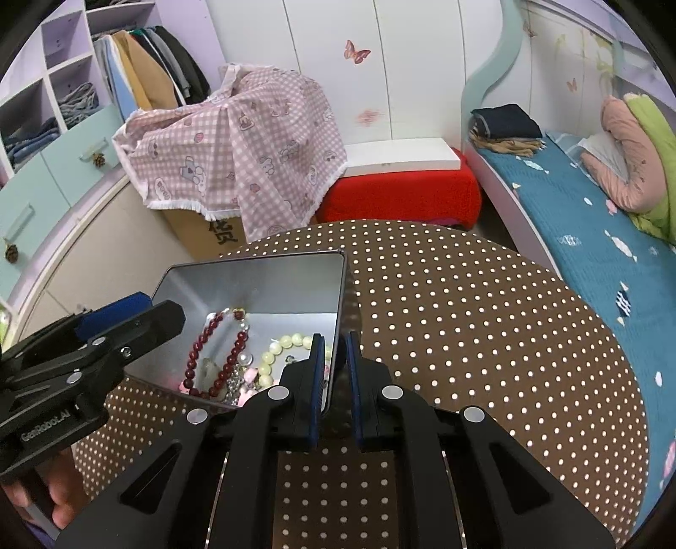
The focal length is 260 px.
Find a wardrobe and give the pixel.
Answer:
(63, 105)

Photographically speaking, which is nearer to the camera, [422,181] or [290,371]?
[290,371]

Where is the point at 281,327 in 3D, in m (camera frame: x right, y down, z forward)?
(-0.041, 0.036, 0.204)

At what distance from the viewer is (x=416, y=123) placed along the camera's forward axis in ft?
3.684

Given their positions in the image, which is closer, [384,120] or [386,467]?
[386,467]

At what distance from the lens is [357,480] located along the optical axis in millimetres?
122

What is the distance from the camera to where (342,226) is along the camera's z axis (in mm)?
272

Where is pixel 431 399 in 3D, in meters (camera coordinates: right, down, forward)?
(0.062, 0.075, 0.146)

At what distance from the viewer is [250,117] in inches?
22.48

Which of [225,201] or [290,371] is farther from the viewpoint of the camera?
[225,201]

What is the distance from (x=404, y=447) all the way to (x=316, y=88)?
123.3 cm

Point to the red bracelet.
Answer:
(211,354)

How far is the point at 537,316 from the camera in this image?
0.159 meters

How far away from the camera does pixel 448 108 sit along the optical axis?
3.345ft

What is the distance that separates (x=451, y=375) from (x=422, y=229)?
0.147 m

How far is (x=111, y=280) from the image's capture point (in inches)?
22.95

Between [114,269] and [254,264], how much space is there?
0.757 m

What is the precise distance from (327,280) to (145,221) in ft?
2.859

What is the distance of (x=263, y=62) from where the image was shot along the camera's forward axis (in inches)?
35.70
